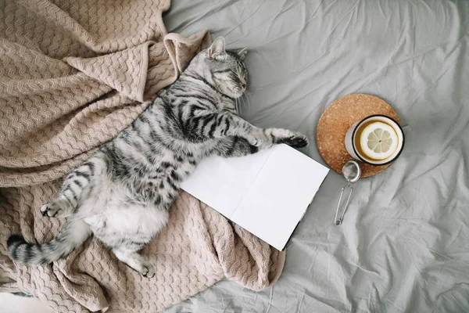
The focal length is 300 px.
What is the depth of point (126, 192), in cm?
63.4
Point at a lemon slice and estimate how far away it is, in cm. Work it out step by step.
Pixel: (378, 141)
Opposite edges: (359, 141), (398, 141)
Span in the image = 398 - 359 = 39 px
Physical span ≈ 7.2 cm
Depth = focal length · physical span / span in the image = 300 · 7.2 / 39 = 55.4 cm
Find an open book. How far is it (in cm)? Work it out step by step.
Pixel: (259, 189)
Opposite edges: (181, 186), (314, 192)
Span in the image = √((314 - 181)² + (192 - 186)²) = 133 px
Physical span ≈ 27.3 cm
Depth = focal length · physical span / span in the image = 300 · 27.3 / 133 = 61.6 cm
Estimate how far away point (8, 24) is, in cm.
59.7
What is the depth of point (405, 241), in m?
0.616
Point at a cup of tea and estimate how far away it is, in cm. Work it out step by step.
Pixel: (375, 140)
Opposite edges: (345, 142), (404, 138)
Span in the image = √((404 - 345)² + (142 - 138)²) = 59 px
Physical span ≈ 11.0 cm
Depth = focal length · physical span / span in the image = 300 · 11.0 / 59 = 55.9 cm
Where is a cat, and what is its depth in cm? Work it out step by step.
Pixel: (153, 163)
Opposite edges: (19, 262), (247, 79)
Span in the image = √((247 - 19)² + (262 - 79)²) = 292 px
Physical span ≈ 60.7 cm
Depth = focal length · physical span / span in the image = 300 · 60.7 / 292 = 62.4 cm
